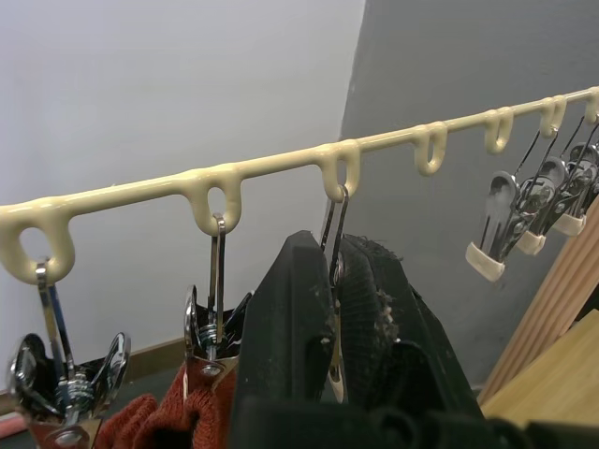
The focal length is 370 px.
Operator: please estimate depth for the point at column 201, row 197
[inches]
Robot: Roughly 3.9 inches
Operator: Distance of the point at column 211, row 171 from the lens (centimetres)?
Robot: Roughly 10.1 centimetres
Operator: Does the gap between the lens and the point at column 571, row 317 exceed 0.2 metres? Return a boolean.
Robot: True
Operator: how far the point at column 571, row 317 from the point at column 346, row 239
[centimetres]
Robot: Roughly 48.2 centimetres
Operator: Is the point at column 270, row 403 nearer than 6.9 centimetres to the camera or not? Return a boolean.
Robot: True
